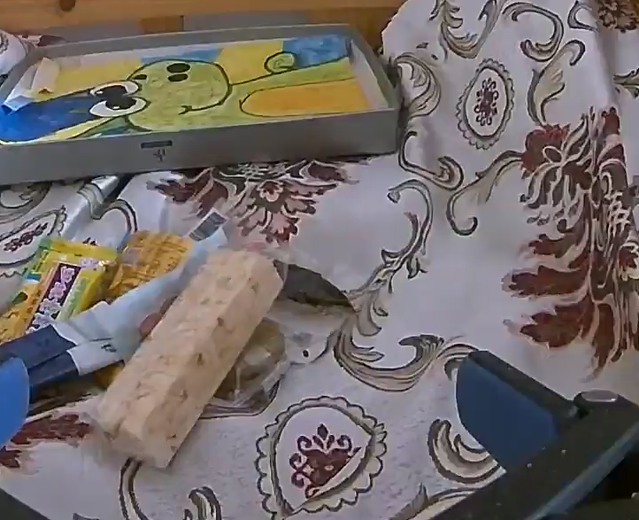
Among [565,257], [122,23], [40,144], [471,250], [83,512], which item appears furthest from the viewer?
[122,23]

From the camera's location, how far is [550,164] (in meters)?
0.392

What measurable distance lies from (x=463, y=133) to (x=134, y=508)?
0.359 meters

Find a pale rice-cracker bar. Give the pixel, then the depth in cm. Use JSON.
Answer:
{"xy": [187, 358], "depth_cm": 30.1}

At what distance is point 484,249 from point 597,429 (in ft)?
1.090

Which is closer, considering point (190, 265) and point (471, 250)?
point (190, 265)

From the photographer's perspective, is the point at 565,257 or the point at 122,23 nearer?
the point at 565,257

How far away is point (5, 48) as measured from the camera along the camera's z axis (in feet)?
2.002

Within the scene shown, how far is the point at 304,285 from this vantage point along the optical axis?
0.409 m

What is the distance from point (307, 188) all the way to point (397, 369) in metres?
0.168

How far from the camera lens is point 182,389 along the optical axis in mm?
296

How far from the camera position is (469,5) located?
0.553 m

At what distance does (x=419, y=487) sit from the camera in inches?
10.65

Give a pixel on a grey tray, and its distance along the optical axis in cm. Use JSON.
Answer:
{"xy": [182, 154], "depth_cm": 48.3}

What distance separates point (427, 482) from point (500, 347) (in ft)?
0.263

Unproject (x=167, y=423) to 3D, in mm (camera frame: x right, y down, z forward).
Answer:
(-67, 75, 287)

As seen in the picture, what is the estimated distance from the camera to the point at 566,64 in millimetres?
422

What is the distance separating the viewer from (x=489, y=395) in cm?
12.0

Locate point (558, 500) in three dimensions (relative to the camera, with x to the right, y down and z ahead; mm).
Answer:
(27, 27, 68)
